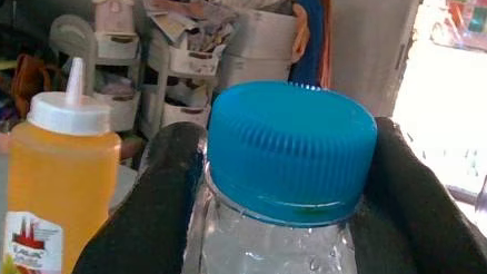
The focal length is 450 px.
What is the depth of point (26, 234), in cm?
22.3
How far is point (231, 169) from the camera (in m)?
0.07
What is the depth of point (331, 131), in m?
0.07
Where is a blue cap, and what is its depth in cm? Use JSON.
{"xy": [289, 146], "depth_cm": 6.9}
